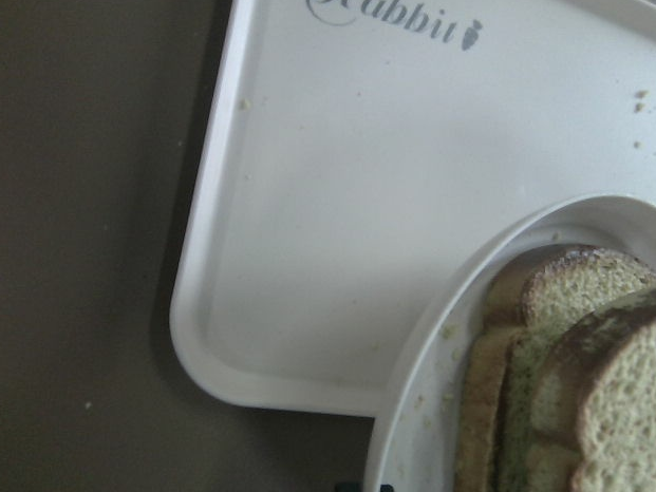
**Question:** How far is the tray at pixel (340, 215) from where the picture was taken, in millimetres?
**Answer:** It's about 212 millimetres away.

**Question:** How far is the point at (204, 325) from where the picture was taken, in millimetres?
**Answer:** It's about 193 millimetres away.

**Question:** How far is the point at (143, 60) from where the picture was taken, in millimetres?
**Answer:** It's about 193 millimetres away.

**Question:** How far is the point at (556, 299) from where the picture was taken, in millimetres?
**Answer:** It's about 174 millimetres away.

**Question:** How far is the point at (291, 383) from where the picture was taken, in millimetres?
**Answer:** It's about 201 millimetres away.

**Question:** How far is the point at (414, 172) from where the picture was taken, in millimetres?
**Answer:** It's about 223 millimetres away.

